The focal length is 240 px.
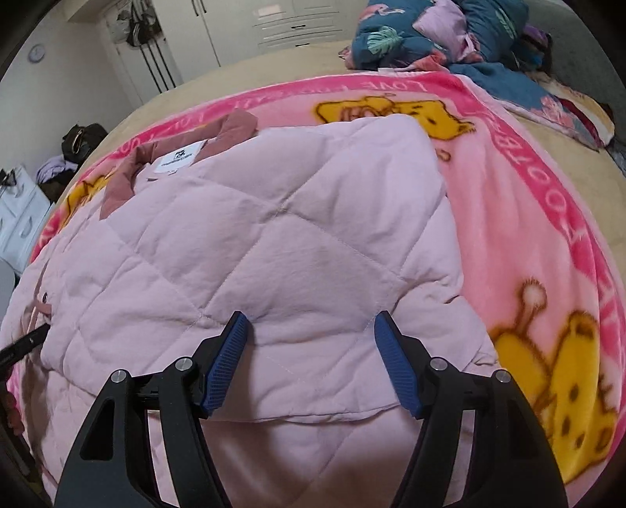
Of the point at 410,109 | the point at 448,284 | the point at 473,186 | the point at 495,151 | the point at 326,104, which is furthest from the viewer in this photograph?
the point at 326,104

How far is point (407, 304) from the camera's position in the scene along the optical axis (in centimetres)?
11.4

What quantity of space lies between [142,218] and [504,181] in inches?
13.12

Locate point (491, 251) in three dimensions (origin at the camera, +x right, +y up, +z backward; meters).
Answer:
(0.134, 0.004, -0.143)

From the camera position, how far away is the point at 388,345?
3.69 inches

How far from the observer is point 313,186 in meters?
0.13

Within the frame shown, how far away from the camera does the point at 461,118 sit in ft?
0.83

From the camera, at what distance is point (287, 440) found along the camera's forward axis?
86mm

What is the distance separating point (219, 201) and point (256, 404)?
117 mm

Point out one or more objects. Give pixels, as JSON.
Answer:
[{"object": "white dresser", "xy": [19, 218]}]

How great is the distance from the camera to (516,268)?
5.12 inches

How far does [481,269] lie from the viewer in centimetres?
13.8

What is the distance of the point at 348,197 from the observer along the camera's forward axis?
131 millimetres

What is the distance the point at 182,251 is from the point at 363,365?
117 mm

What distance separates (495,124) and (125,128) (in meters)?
1.25

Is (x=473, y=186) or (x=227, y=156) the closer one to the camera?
(x=227, y=156)

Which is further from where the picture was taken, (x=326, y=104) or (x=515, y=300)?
(x=326, y=104)

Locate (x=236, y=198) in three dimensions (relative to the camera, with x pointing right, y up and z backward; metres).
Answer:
(-0.046, 0.035, -0.138)
